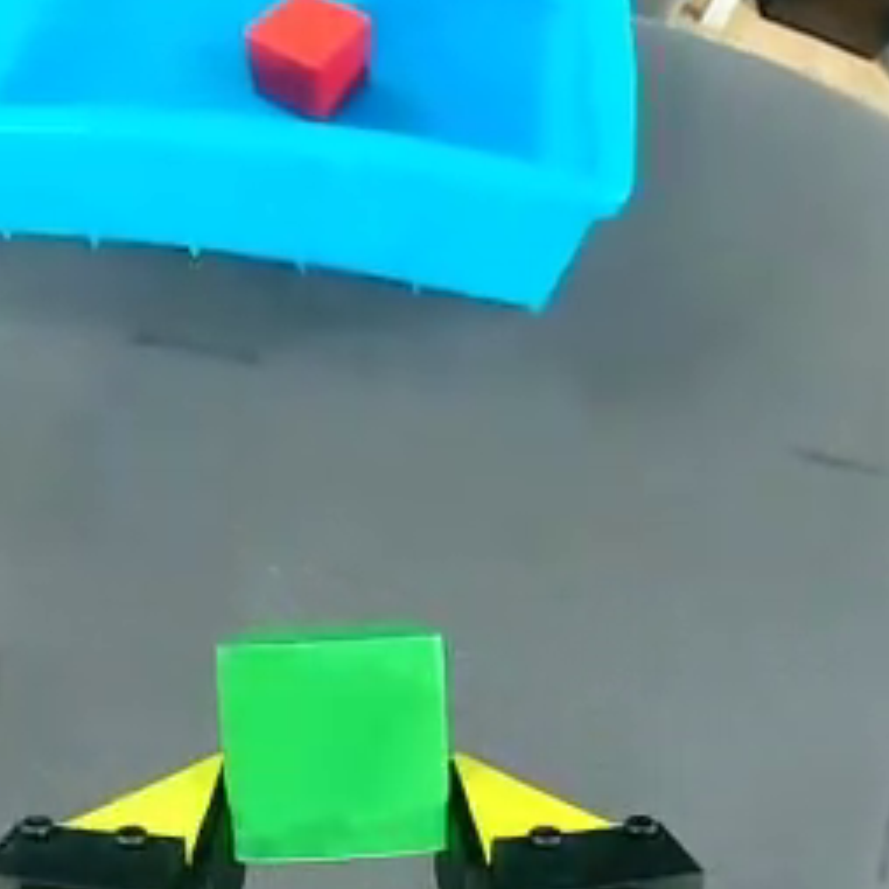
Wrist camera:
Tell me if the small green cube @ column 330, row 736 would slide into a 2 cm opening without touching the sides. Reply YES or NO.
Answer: NO
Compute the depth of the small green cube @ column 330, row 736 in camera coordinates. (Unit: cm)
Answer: 10.3
